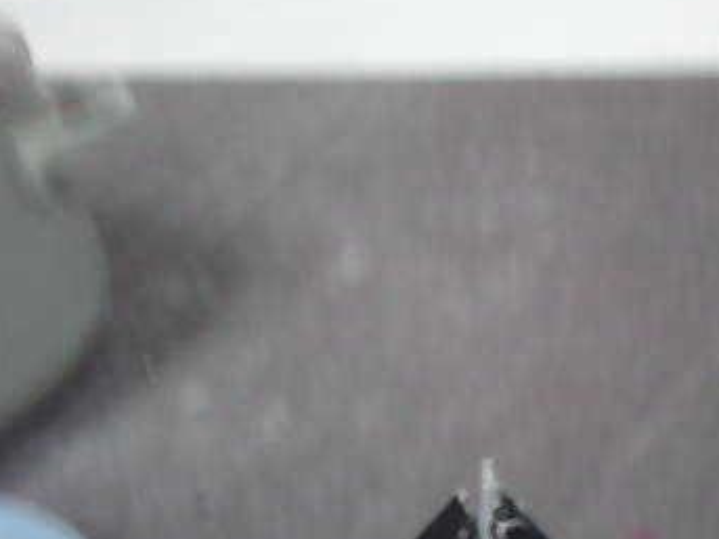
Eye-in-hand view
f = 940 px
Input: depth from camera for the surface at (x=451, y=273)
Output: Estimated at 483 mm.
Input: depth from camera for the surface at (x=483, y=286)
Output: Estimated at 466 mm.
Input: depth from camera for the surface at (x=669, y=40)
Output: Estimated at 719 mm.
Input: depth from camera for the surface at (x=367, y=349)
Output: Estimated at 431 mm.
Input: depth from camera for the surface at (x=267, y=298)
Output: Estimated at 482 mm.
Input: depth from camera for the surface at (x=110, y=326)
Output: Estimated at 476 mm.
